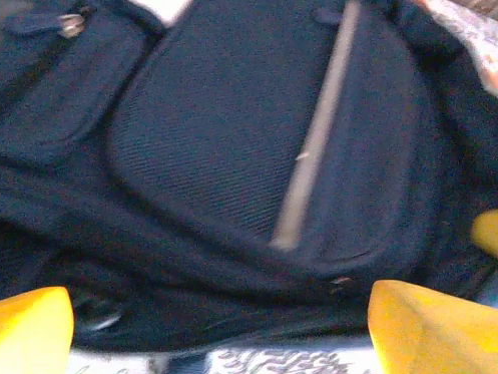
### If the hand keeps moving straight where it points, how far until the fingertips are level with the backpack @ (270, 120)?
14.3 cm

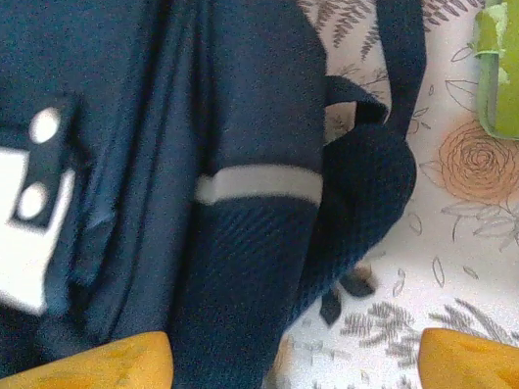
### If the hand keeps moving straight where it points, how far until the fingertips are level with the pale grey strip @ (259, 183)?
5.5 cm

